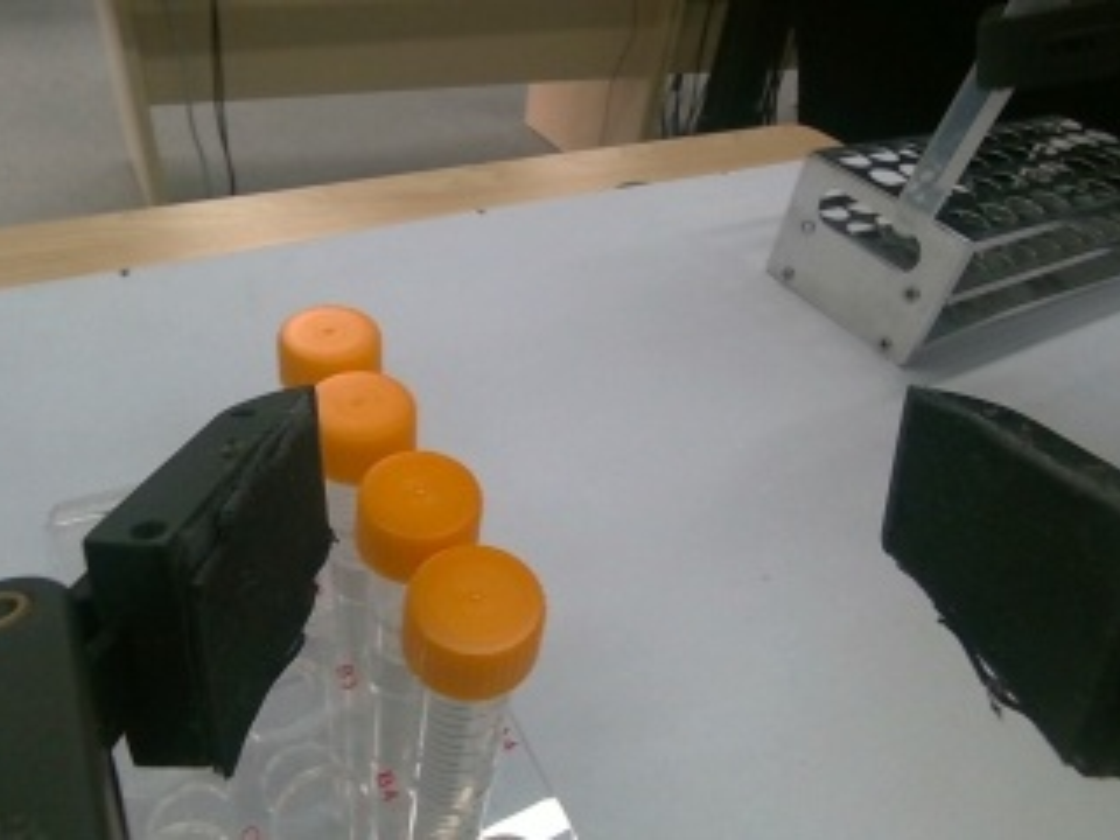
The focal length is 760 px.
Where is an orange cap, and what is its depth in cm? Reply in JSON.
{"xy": [474, 593], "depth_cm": 11.1}
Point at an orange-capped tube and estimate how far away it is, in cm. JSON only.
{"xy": [330, 341], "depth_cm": 15.3}
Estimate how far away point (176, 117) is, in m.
1.455
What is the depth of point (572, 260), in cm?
42.9
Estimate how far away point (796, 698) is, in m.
0.241
